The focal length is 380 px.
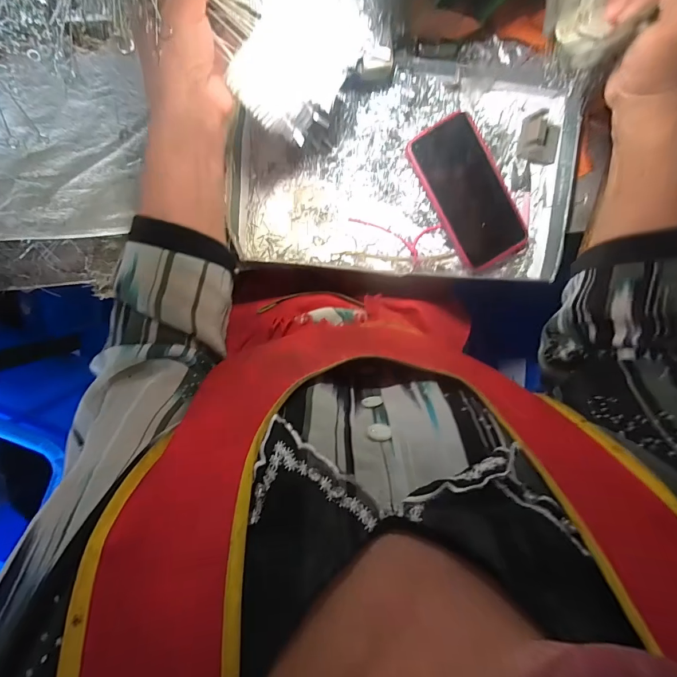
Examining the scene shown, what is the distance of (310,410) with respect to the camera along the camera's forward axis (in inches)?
8.50

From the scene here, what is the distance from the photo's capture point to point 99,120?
0.366 m

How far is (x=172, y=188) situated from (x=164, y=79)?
0.223 feet

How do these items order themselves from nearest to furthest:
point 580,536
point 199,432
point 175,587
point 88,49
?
point 175,587, point 580,536, point 199,432, point 88,49

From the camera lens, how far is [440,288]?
551mm

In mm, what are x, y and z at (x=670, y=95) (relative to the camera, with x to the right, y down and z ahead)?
(212, -157, 256)

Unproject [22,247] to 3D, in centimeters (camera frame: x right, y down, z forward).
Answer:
(-34.0, -9.8, 37.1)

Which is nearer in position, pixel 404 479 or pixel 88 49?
pixel 404 479

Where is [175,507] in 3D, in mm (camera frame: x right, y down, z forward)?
(-74, 75, 167)

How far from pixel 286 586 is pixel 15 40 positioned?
51.6 centimetres

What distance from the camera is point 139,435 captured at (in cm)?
21.1

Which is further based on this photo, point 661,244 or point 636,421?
point 661,244

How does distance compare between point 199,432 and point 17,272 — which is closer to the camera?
point 199,432

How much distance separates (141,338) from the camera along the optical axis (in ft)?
0.873

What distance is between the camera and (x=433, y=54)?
0.392 meters

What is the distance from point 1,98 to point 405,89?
406 mm

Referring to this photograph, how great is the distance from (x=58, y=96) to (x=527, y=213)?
20.55 inches

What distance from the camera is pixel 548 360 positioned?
0.367m

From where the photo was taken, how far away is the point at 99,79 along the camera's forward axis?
14.22 inches

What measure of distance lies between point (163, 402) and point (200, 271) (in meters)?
0.103

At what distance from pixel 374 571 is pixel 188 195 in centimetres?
25.7

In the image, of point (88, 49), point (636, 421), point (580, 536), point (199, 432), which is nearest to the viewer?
point (580, 536)

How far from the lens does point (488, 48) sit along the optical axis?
41.8cm
